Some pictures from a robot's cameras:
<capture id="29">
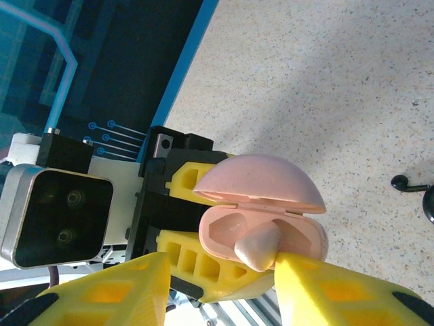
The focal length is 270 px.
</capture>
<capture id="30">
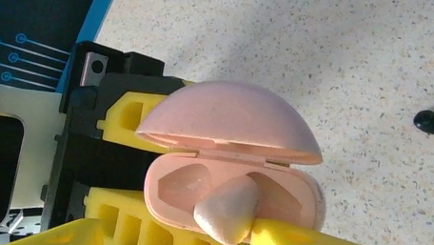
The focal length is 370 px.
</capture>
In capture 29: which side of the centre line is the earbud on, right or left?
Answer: right
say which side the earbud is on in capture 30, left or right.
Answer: right
